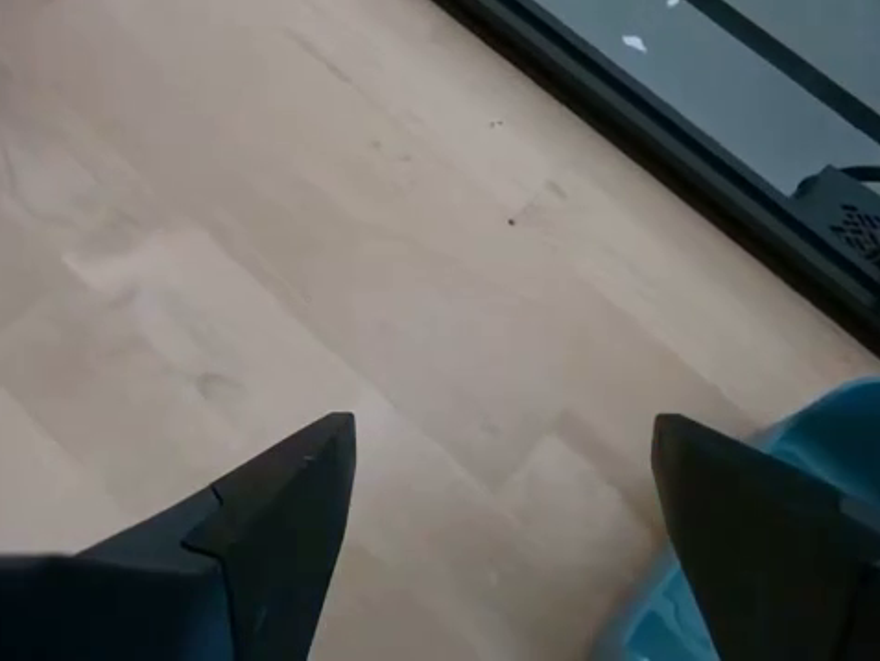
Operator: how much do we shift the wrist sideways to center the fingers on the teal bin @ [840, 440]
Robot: 13.8 centimetres right
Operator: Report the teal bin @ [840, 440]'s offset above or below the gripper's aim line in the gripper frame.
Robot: 6.2 centimetres down
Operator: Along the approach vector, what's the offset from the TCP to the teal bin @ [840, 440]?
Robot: 10.1 centimetres
